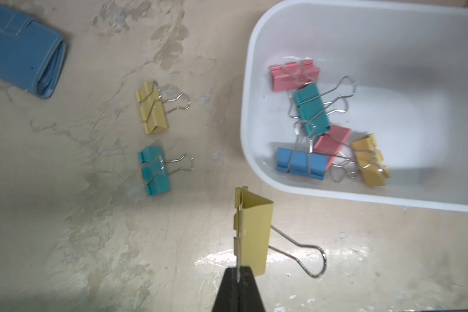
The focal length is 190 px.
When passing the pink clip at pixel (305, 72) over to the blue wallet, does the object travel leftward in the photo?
Yes

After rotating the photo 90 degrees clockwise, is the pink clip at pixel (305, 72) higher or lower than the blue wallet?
Lower

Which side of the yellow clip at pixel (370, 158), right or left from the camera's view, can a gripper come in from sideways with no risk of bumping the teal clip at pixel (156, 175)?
Right

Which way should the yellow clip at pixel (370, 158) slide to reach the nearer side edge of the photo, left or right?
Right

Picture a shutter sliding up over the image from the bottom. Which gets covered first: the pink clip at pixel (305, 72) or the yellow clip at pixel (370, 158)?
The yellow clip

